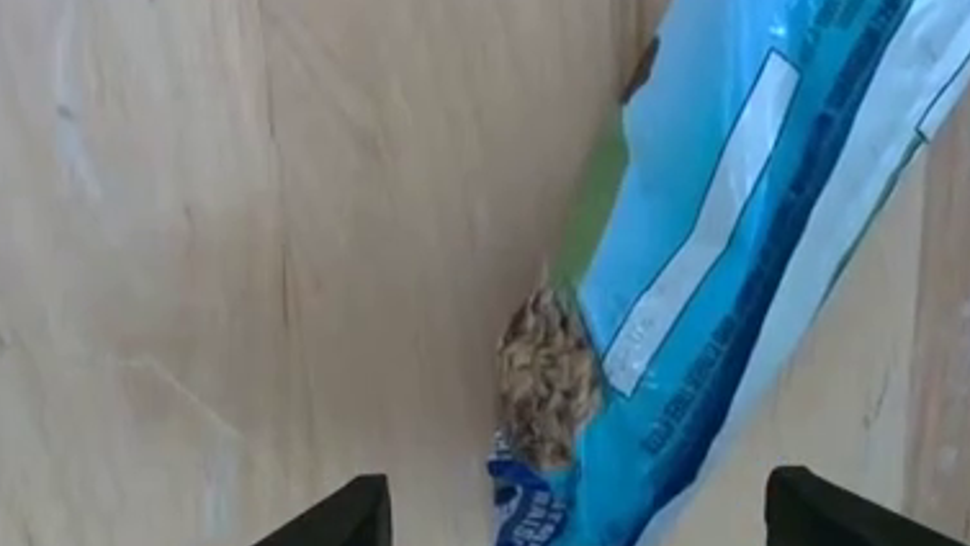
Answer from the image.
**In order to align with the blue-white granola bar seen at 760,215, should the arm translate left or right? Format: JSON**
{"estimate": "right"}

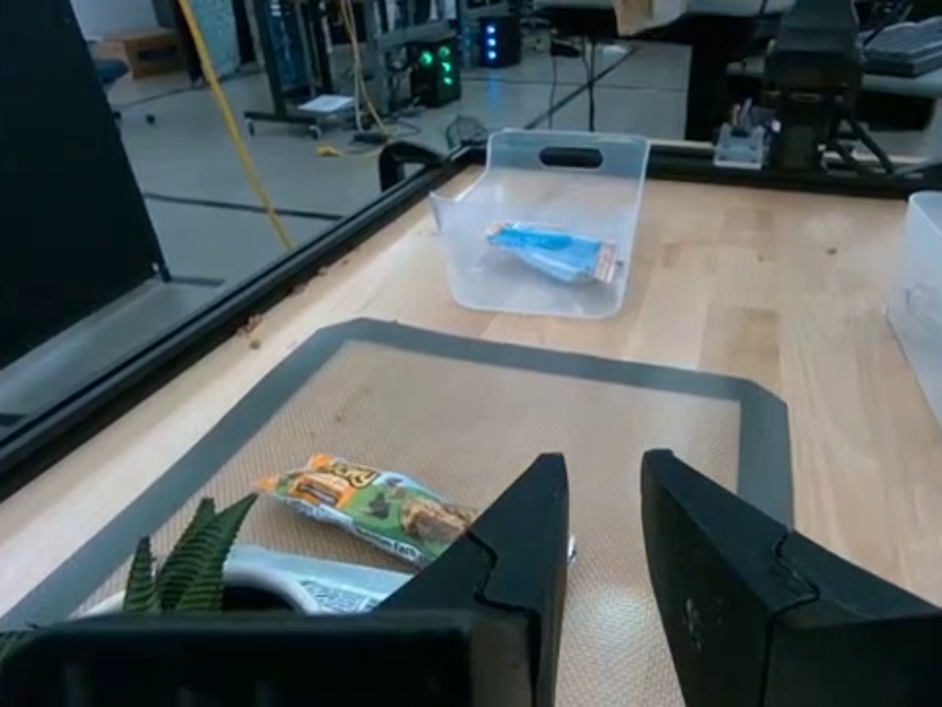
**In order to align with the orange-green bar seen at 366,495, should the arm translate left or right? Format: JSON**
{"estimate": "left"}

